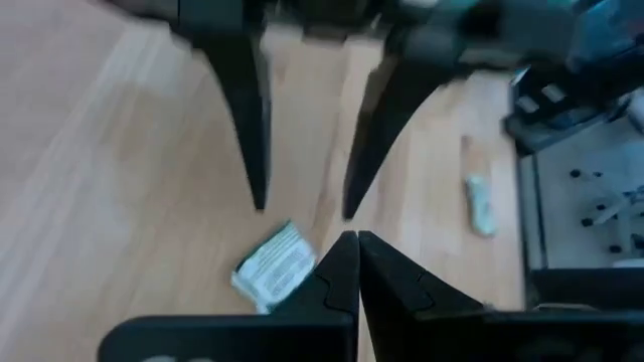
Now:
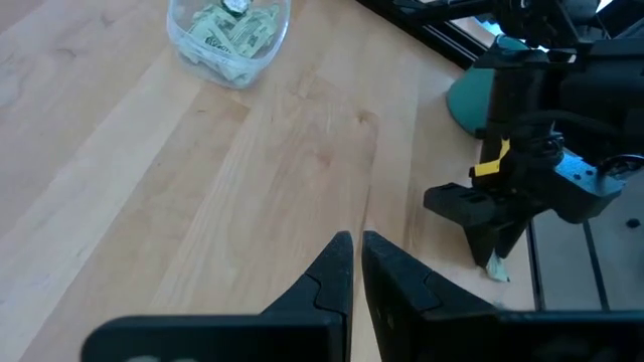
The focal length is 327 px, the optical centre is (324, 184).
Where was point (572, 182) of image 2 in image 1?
moved
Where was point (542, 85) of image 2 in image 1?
moved
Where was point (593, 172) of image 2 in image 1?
moved
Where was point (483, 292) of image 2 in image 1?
[471, 247]
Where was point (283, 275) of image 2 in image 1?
[208, 233]
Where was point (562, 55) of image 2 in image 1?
moved
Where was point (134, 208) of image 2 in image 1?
out of view
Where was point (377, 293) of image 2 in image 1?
on the gripper
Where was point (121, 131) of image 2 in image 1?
out of view
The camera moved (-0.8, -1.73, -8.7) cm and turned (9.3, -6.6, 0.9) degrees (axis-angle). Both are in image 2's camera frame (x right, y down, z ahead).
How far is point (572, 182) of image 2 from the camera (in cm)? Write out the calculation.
Match in image 1: it moved, so can't triangulate
Estimated depth ≈ 26.2 cm
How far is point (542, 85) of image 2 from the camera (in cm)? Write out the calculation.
Match in image 1: it moved, so can't triangulate
Estimated depth ≈ 27.0 cm
